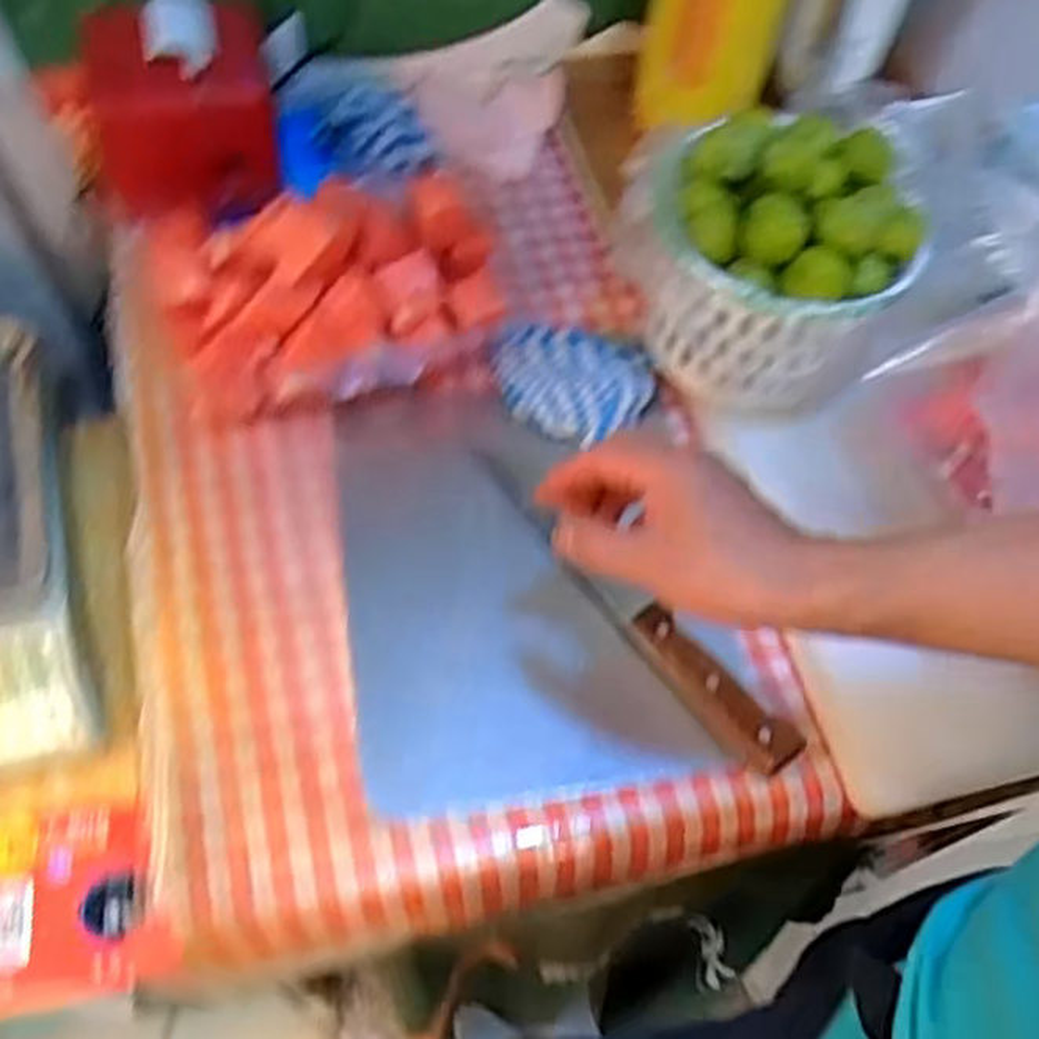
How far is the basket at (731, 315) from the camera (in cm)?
64.9
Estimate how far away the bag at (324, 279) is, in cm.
69.7
